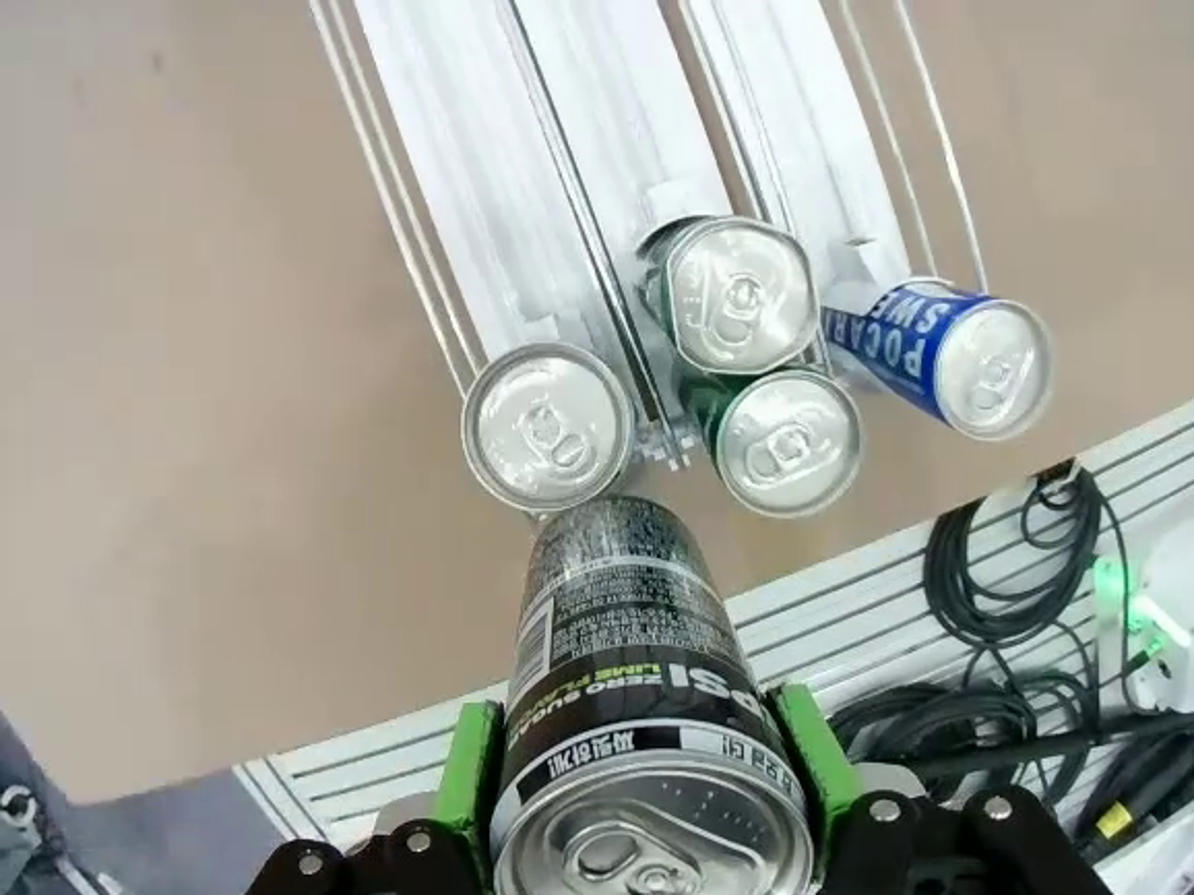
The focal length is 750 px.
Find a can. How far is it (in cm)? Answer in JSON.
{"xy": [653, 848], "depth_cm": 10.6}
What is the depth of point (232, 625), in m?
0.397
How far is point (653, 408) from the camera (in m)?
0.377
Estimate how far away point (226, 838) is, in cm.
150.5
